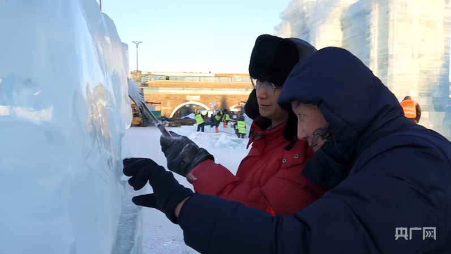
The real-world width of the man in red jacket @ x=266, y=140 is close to 0.49 metres.
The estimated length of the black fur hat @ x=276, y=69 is 0.35 metres.
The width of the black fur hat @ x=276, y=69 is 0.22 metres.
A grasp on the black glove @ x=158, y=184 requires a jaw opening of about 0.12 metres.
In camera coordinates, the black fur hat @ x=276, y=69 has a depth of 1.64 metres.
